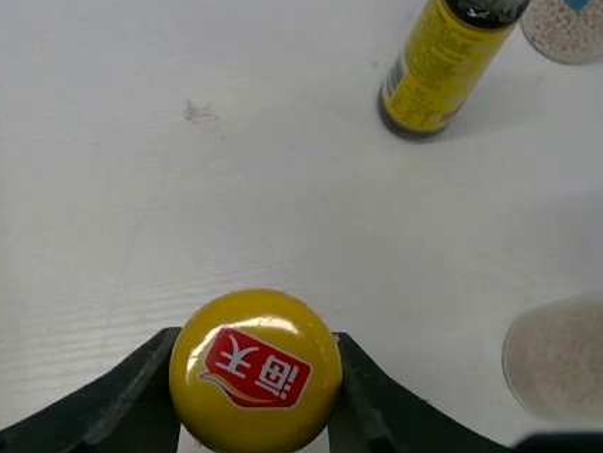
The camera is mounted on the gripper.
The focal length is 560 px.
- If I'm looking through this camera, how far away is the surface at 40,27?
(A) 32.3 centimeters
(B) 21.0 centimeters
- (A)
- Need to know the nearer one: the surface at 153,400 or the surface at 504,192.
(A) the surface at 504,192
(B) the surface at 153,400
- (B)
- What's the depth to the surface at 268,313?
(A) 10.5 centimeters
(B) 6.8 centimeters
- (A)
- The surface at 26,191 and the surface at 420,423: distance?
(A) 14.1 centimeters
(B) 27.3 centimeters
- (B)
- How much extra depth does the surface at 363,370 have over the surface at 420,423?
(A) 4.7 centimeters
(B) 2.6 centimeters
- (B)
- i need the depth for the surface at 26,191
(A) 6.2 centimeters
(B) 13.6 centimeters
(C) 64.3 centimeters
(D) 29.6 centimeters
- (D)
- How far is the surface at 268,313 to the surface at 504,192?
(A) 255.4 centimeters
(B) 54.3 centimeters
(C) 25.0 centimeters
(D) 117.8 centimeters
- (C)
- Checking: how far is the surface at 40,27 from the surface at 153,400?
(A) 28.8 centimeters
(B) 135.4 centimeters
(C) 80.8 centimeters
(D) 48.2 centimeters
- (A)
